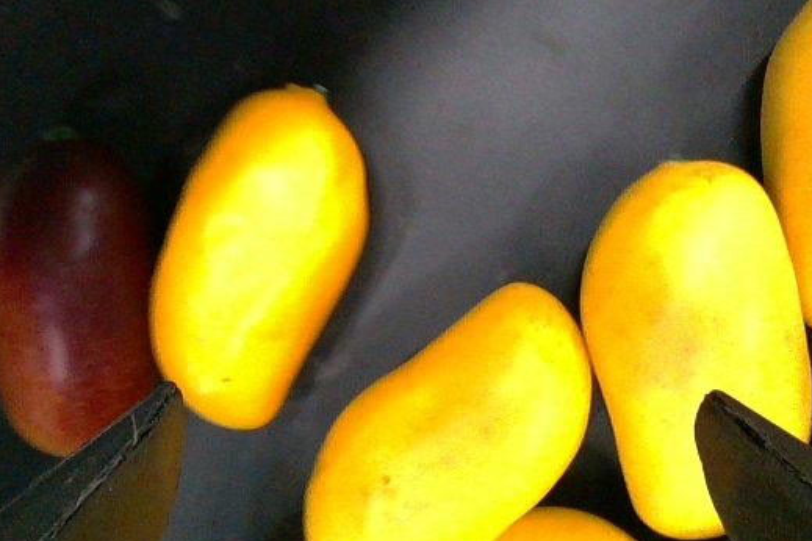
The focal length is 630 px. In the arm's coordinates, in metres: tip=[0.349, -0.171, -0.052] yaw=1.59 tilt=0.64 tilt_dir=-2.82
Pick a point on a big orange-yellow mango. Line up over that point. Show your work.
Big orange-yellow mango: pixel (689, 297)
Spot straight below the gripper: (478, 369)
Offset right in the picture: about 0.059 m
Offset up in the picture: about 0.022 m
Picture right, in the arm's axes = (cos(yaw), sin(yaw)) = (cos(1.59), sin(1.59)) = (-0.019, 1.000)
Picture up, in the arm's axes = (-sin(yaw), cos(yaw)) = (-1.000, -0.019)
Move = offset right * picture right + offset up * picture up = 0.059 * (-0.019, 1.000) + 0.022 * (-1.000, -0.019) = (-0.023, 0.059) m
New position = tip + move = (0.349, -0.171) + (-0.023, 0.059) = (0.326, -0.112) m
Length of the move = sqrt((-0.023)^2 + 0.059^2) = 0.063 m
Lined up already (within 0.02 m)? 0.063 >= 0.02, so no
